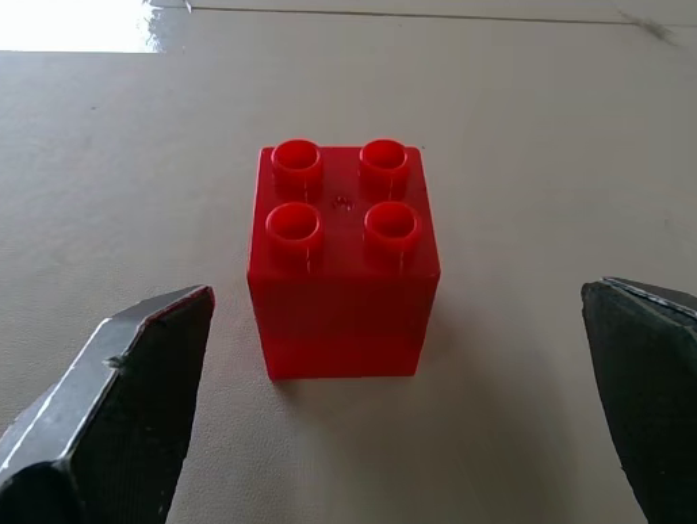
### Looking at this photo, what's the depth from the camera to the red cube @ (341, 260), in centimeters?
10.0 cm.

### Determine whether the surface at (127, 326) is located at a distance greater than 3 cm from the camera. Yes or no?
Yes.

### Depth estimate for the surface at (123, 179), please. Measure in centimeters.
15.5 cm.

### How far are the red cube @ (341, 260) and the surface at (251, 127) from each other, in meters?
0.088 m.

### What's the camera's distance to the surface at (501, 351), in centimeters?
12.6 cm.

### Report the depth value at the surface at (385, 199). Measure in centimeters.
10.4 cm.

